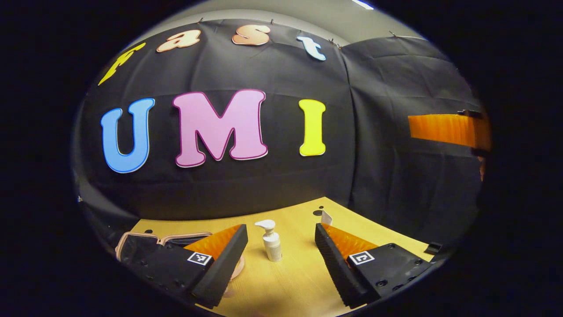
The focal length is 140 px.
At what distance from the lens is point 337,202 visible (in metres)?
0.85

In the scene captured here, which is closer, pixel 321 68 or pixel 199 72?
pixel 199 72

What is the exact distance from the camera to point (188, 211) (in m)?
0.52

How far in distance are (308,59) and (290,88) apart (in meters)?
0.33

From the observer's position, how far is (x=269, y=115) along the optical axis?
0.55 metres

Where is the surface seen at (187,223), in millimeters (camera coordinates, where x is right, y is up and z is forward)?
(-490, -352, 527)

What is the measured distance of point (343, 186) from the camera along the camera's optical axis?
83.5 centimetres

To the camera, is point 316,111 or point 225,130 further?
point 316,111

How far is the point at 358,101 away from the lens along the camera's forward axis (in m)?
0.78

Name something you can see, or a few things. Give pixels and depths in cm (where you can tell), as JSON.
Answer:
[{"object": "white pump bottle", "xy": [271, 241], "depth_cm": 30.9}, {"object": "table", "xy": [299, 281]}, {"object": "suitcase", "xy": [145, 242]}]

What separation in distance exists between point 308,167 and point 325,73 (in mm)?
660

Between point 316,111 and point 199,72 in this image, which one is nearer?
point 199,72

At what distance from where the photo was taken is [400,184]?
61.9 cm

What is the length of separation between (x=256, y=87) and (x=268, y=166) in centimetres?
37.7

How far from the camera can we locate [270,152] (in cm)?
57.5

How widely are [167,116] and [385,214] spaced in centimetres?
126.7

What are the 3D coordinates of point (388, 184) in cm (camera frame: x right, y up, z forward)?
(63.1, -15.7, 68.5)

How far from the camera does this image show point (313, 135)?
66.1 cm
